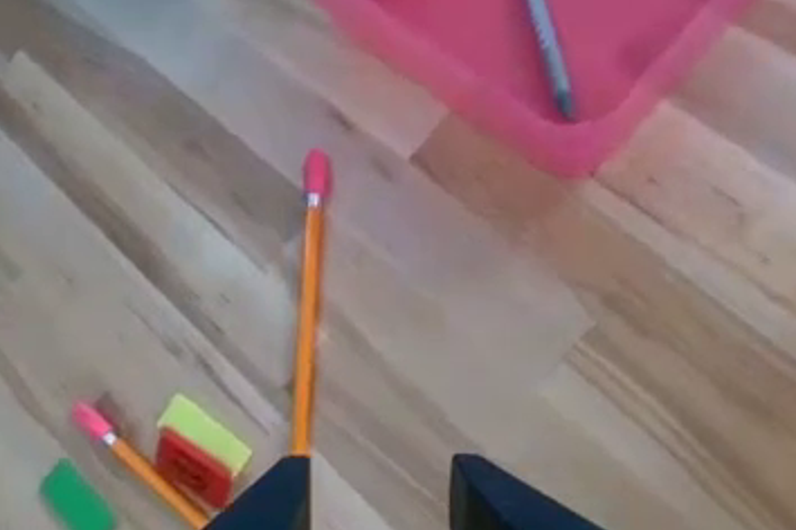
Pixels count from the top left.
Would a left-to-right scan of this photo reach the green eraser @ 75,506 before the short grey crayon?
Yes
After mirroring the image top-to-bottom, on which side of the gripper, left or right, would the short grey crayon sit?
Right
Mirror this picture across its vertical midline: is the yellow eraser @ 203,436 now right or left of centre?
Right
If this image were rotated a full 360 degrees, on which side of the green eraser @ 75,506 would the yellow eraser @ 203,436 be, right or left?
Right
